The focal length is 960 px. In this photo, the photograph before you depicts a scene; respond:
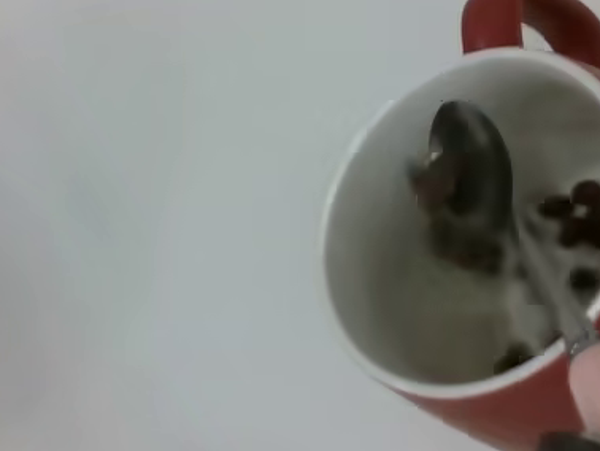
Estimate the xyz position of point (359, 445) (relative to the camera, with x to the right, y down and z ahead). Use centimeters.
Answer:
(1.9, 7.1, 31.3)

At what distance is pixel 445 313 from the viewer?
0.228 meters

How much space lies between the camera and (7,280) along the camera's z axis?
1.633ft

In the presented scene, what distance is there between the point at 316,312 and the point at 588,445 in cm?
22.5

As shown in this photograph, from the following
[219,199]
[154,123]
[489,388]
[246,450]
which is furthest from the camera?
[154,123]

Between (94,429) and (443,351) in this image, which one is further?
(94,429)

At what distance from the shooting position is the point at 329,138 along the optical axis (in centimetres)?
36.3

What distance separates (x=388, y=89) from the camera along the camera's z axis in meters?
0.349

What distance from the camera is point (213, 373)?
1.211 ft

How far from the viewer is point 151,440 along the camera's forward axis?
1.254 ft

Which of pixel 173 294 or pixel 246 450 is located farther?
pixel 173 294

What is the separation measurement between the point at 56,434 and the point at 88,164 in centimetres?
13.4

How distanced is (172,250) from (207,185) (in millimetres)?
32

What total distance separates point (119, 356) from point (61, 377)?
4.3cm

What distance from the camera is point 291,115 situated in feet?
1.253

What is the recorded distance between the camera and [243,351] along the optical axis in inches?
14.26

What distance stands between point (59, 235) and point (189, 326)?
121mm

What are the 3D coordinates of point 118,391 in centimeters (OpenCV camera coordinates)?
(-7.7, 7.0, 40.6)

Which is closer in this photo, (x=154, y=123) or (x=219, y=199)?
(x=219, y=199)

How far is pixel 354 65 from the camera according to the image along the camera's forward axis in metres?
0.365

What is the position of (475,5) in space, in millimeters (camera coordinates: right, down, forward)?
(42, -53, 238)

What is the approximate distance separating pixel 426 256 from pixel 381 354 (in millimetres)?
32

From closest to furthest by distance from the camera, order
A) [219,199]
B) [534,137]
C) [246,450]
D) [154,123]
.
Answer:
[534,137] → [246,450] → [219,199] → [154,123]
